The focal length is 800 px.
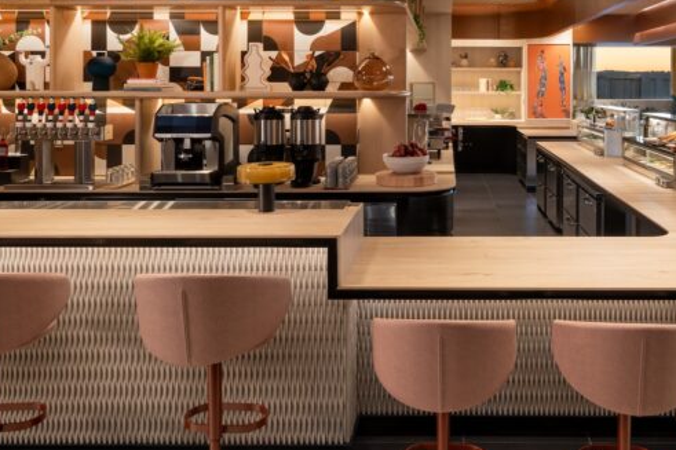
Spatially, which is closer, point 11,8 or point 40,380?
point 40,380

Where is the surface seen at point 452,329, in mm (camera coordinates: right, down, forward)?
(339, 310, 2452)

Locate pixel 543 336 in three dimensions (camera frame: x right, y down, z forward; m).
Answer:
(0.90, 0.49, 3.64)

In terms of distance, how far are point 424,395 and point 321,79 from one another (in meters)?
3.22

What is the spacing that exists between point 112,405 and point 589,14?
9.49 metres

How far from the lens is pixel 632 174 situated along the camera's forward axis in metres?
6.31

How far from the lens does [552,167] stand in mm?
9177

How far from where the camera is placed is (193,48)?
5669mm

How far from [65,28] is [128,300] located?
2.94 meters

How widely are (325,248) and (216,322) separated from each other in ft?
2.03

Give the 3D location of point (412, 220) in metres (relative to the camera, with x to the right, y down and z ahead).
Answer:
(0.47, -0.03, 5.14)

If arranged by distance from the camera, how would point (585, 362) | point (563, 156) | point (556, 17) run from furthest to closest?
point (556, 17), point (563, 156), point (585, 362)

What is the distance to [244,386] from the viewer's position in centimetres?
332

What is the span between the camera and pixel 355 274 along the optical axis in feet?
10.3

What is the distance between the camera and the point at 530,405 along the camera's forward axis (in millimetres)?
3679

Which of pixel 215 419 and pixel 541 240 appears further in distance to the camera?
pixel 541 240

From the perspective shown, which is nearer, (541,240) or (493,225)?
(541,240)

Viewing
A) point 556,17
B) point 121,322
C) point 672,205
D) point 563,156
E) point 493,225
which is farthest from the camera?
point 556,17

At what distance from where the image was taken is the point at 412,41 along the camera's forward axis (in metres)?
7.98

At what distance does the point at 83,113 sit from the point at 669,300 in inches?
154

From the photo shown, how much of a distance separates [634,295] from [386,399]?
1.25 meters

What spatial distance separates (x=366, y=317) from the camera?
369 centimetres

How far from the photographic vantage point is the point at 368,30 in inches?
221
